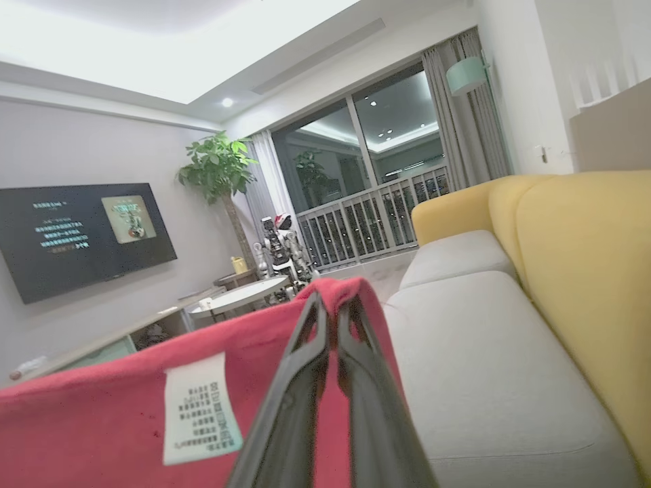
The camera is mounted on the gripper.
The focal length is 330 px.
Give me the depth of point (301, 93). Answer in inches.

158.7 inches.

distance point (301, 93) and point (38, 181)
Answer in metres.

2.760 metres.

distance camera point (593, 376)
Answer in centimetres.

65.4 centimetres.

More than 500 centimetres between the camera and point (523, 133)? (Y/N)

N.

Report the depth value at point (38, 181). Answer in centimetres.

228.2 centimetres.

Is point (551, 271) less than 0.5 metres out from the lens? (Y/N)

N.

